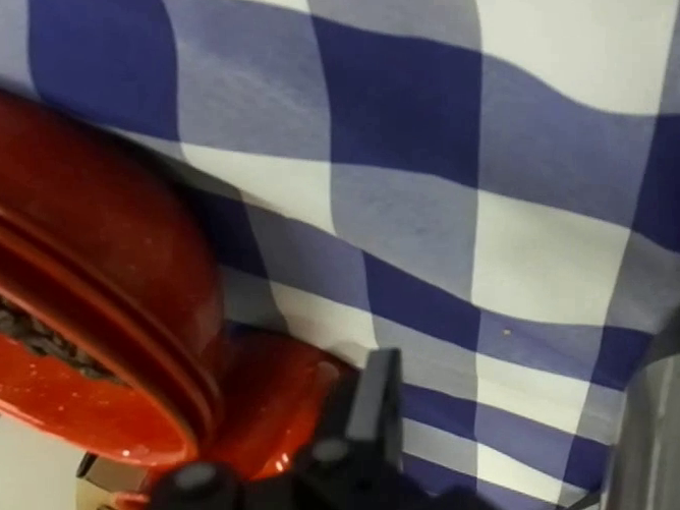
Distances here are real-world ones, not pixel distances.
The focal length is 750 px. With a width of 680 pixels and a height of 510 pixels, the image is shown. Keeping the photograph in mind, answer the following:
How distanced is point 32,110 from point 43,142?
15 mm

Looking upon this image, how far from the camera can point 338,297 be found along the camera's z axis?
0.896 feet

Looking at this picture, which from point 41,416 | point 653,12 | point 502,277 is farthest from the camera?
point 41,416

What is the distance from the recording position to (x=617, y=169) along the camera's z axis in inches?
6.43

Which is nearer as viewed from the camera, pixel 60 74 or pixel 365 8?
pixel 365 8

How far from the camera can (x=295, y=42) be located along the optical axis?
0.179m

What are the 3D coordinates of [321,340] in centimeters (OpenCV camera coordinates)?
(-0.7, 3.5, 30.7)

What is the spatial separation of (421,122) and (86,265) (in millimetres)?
91

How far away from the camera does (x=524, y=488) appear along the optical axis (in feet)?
1.126

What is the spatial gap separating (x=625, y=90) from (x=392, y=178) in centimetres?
7.2

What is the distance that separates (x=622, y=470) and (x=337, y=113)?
0.376 feet

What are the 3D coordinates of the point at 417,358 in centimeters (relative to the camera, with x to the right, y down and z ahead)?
(3.0, 4.0, 28.4)

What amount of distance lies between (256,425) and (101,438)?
0.063 meters

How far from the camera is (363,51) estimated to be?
0.565 ft

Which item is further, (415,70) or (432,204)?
(432,204)

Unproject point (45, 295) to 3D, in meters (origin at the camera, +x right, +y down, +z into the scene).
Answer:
(-0.068, 0.010, 0.191)

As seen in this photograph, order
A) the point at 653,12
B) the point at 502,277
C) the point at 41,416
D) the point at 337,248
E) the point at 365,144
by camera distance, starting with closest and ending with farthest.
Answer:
the point at 653,12 < the point at 365,144 < the point at 502,277 < the point at 337,248 < the point at 41,416

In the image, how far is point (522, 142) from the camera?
0.171 m

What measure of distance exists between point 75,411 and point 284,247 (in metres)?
0.121

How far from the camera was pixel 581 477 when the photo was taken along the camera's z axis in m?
0.307

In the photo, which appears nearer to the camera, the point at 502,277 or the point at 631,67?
the point at 631,67

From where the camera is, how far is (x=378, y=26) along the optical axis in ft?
0.542

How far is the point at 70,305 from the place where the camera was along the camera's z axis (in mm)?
194
